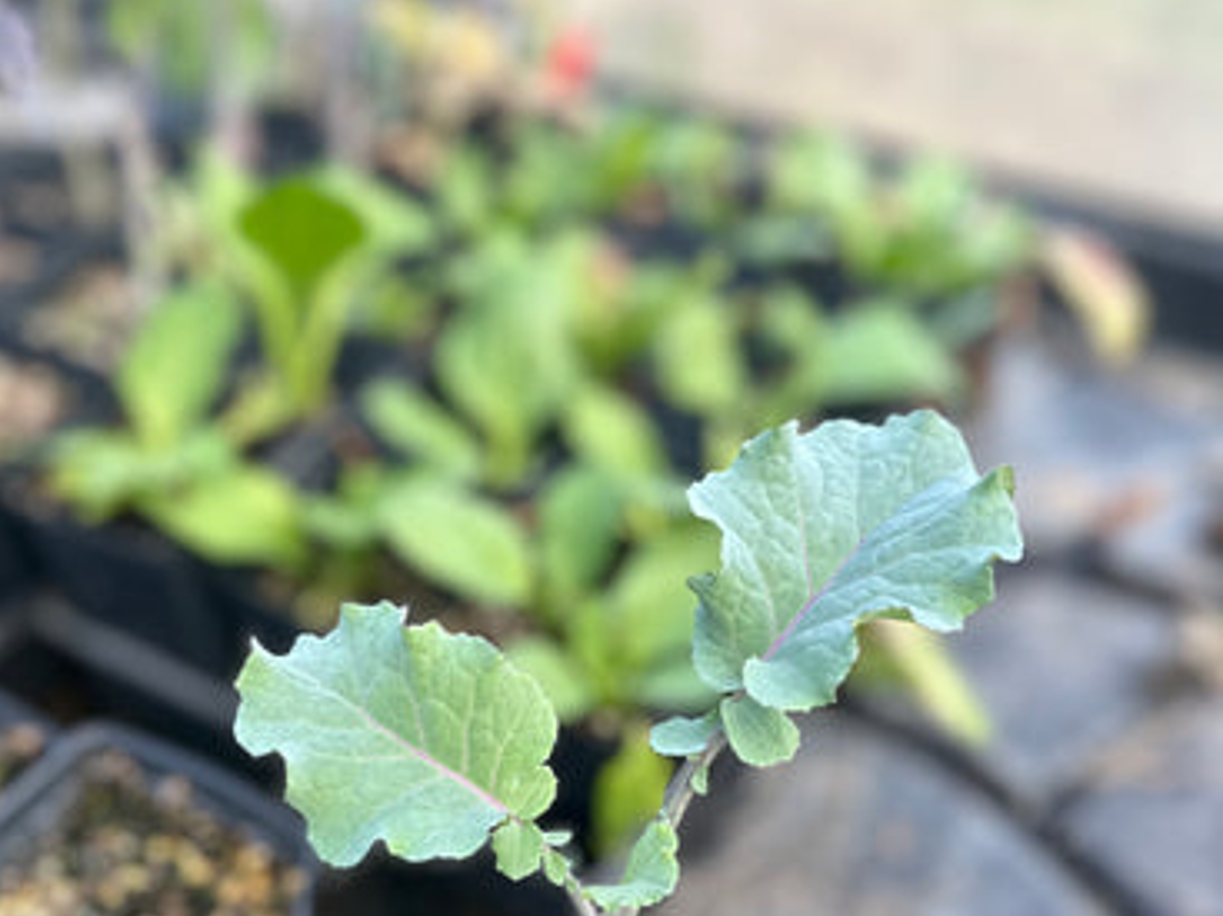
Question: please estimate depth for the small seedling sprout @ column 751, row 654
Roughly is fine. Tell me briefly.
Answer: Looks like 29 cm.

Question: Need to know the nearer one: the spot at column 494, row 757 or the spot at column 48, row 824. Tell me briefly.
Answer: The closer one is the spot at column 494, row 757.

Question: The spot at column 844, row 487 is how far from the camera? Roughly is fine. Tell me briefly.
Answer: It's about 29 cm away.

